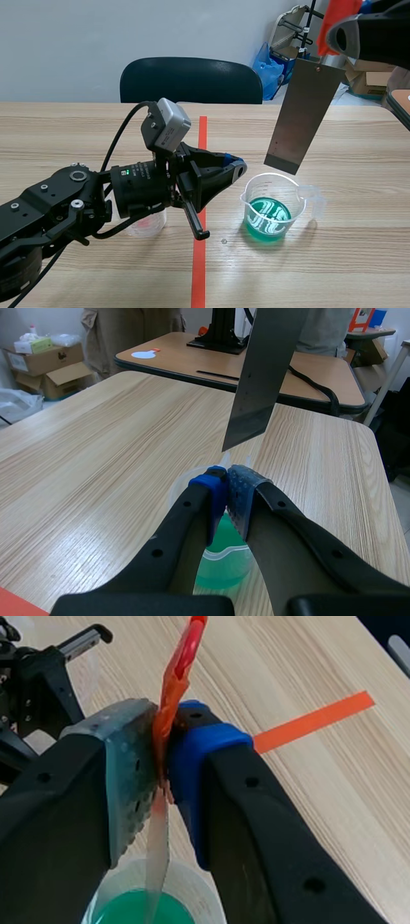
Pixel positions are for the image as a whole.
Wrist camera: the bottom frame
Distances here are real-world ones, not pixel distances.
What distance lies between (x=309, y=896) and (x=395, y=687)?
555mm

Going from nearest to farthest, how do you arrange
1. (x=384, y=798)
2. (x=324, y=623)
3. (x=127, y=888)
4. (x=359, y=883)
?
(x=127, y=888)
(x=359, y=883)
(x=384, y=798)
(x=324, y=623)

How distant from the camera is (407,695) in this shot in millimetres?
568

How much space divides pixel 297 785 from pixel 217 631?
0.195m

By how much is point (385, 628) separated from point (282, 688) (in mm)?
236

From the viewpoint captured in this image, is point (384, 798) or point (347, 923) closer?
point (347, 923)

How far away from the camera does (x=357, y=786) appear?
1.654ft

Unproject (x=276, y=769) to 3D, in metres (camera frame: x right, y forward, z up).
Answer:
(0.068, 0.496, 0.002)

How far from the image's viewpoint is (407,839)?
489mm

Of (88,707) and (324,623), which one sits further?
(324,623)

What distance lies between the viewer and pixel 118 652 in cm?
52.4

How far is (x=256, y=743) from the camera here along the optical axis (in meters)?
0.505

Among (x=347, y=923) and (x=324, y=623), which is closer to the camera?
(x=347, y=923)

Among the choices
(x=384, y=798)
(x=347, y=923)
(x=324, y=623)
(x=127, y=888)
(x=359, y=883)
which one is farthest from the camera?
(x=324, y=623)

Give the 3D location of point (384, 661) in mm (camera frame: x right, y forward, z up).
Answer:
(207, 587, 125)

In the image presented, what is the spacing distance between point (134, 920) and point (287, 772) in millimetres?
195

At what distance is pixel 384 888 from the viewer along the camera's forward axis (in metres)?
0.463

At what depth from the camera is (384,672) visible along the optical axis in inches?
22.78

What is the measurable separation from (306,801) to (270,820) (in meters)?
0.417

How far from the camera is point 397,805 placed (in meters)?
0.503

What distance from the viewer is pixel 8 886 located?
0.074 m

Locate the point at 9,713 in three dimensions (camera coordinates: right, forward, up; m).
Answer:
(-0.111, 0.296, 0.032)

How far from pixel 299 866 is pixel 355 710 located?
0.503m
